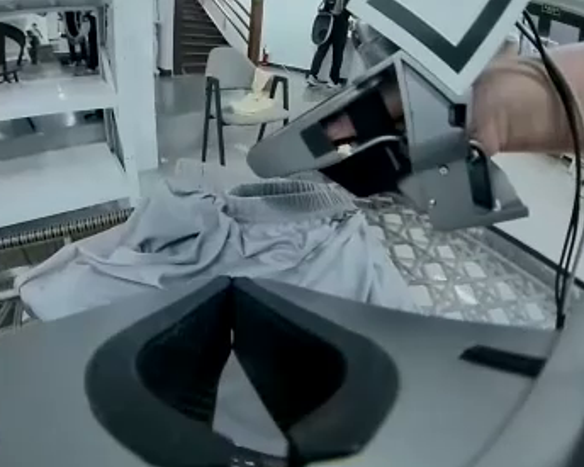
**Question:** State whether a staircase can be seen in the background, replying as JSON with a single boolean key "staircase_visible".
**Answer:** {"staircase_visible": true}

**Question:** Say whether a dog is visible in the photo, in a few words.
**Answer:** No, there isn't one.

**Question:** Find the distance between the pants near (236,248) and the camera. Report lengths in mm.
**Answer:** 225 mm, roughly.

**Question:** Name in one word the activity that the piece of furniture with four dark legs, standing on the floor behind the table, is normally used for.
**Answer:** Sitting

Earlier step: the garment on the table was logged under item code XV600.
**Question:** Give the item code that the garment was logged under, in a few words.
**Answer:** Item code XV600

